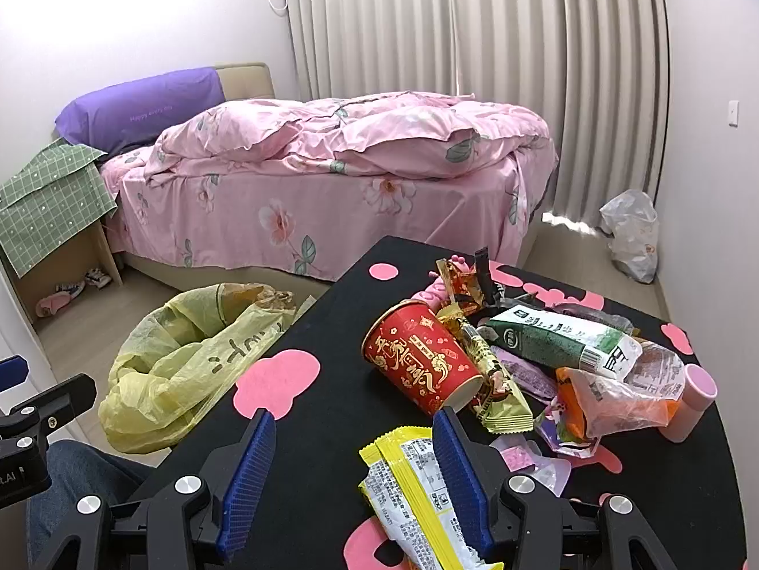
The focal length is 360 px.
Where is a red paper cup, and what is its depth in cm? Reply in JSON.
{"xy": [408, 344], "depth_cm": 26.8}
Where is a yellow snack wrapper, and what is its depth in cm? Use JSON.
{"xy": [405, 489], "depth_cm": 19.9}
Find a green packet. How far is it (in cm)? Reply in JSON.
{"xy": [545, 337], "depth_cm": 28.6}
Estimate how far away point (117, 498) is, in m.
0.307
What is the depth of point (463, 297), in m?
0.369
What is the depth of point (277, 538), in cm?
19.6
